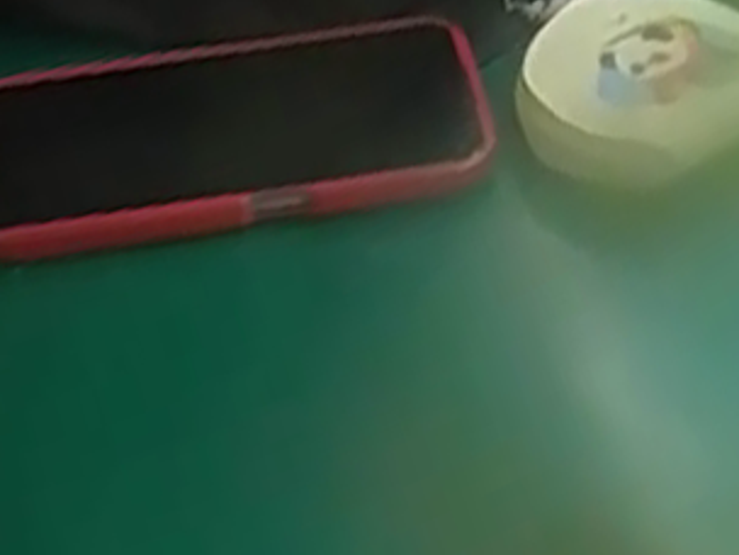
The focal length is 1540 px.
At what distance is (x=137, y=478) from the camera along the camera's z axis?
1.443 feet

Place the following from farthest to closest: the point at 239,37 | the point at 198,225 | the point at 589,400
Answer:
the point at 239,37, the point at 198,225, the point at 589,400

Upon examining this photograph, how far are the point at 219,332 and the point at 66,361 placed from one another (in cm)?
4.7

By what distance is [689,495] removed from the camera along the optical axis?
0.412m

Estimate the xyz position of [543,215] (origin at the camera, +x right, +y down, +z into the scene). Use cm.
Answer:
(5.2, -1.8, 46.6)

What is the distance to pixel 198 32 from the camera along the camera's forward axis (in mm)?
523

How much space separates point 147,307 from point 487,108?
12.5cm

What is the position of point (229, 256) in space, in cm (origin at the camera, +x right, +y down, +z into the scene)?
(-4.3, -0.6, 47.5)

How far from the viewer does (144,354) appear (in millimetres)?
459

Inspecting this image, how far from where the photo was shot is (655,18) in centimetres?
49.7

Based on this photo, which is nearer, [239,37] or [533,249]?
[533,249]

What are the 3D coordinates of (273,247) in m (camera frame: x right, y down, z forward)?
(-0.030, -0.009, 0.475)

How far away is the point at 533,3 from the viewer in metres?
0.538

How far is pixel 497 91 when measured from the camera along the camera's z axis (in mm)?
504

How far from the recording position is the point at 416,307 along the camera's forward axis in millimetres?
453

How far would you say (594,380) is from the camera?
1.421 ft

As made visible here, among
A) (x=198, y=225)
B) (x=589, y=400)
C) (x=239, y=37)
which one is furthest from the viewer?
(x=239, y=37)

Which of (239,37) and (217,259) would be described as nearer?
(217,259)

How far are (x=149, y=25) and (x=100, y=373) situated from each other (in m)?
0.134

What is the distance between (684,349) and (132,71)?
20.7 cm

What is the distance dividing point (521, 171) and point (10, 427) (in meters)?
0.172

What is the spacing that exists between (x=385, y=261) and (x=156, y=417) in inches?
3.26

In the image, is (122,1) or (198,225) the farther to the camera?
(122,1)
